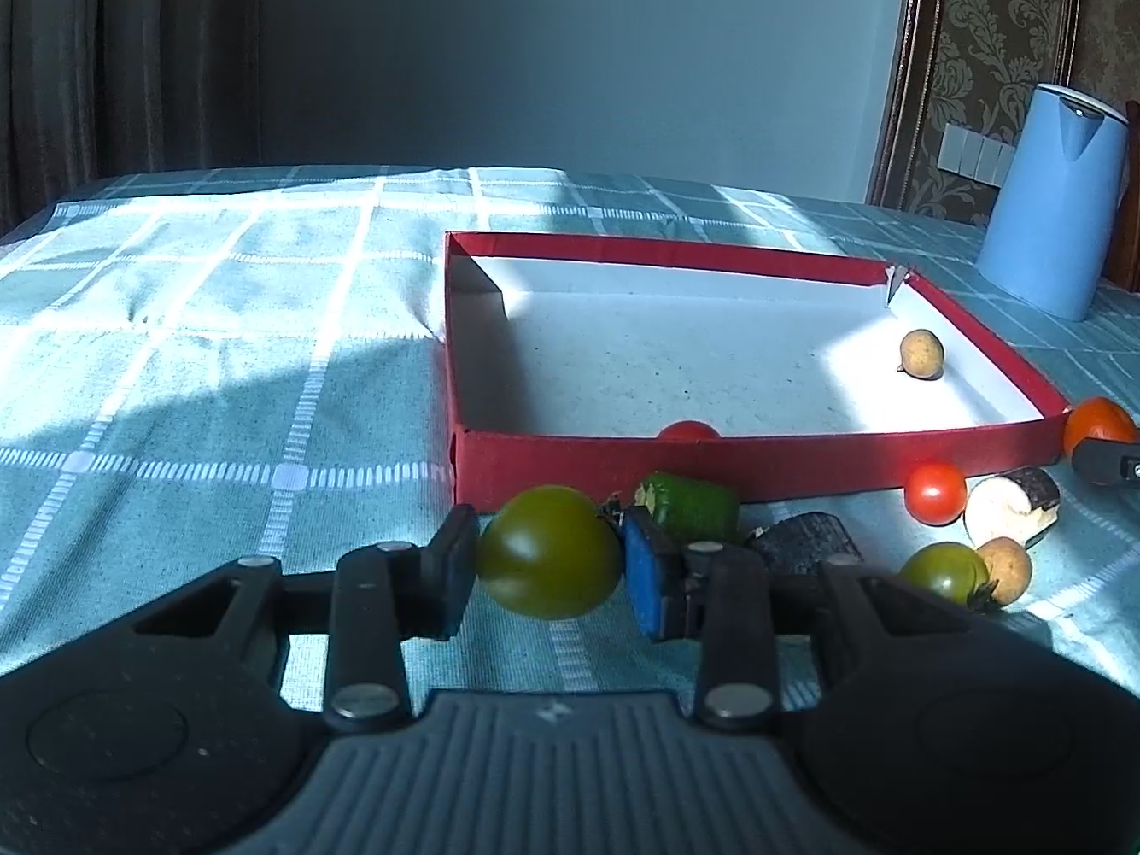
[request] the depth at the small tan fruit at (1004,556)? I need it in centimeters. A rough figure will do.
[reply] It's 18 centimeters away.
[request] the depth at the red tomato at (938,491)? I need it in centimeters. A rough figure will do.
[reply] It's 22 centimeters away.
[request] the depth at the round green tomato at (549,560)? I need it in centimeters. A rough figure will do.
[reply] It's 14 centimeters away.
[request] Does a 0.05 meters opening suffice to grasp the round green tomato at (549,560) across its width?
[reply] yes
